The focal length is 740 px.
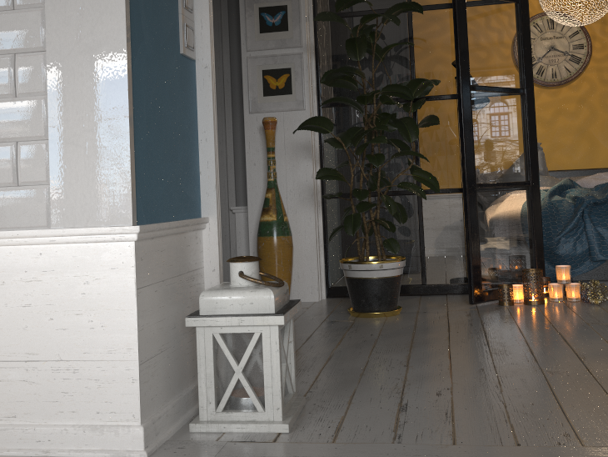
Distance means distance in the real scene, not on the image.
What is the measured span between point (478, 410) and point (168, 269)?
3.28ft

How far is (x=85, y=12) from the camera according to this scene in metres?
1.93

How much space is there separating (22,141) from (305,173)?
266 cm

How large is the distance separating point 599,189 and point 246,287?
3623mm

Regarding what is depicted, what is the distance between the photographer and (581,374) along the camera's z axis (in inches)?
102

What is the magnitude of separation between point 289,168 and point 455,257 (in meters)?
1.16

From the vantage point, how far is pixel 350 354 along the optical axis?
3.08m

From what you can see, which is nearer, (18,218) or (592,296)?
(18,218)

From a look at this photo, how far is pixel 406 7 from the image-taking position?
13.0 feet

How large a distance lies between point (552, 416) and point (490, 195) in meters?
2.20

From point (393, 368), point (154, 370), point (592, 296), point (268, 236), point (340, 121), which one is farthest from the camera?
point (340, 121)

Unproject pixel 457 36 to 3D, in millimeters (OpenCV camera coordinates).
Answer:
(858, -1069, 4023)

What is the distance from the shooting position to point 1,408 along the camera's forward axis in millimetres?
2054

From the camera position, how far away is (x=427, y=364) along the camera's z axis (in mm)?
2824

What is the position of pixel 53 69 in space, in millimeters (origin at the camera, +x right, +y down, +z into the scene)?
(-672, -425, 1953)

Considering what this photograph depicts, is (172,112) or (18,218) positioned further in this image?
(172,112)

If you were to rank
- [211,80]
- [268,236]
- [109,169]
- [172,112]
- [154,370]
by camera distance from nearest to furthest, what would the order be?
[109,169], [154,370], [172,112], [211,80], [268,236]

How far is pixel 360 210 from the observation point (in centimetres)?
387

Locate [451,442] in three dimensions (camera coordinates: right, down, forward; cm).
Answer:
(38, 55, 196)

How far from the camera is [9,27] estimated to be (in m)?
1.97

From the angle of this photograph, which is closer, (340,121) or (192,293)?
(192,293)

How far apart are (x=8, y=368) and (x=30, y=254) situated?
311 millimetres

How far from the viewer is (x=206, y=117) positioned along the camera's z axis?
2486 millimetres
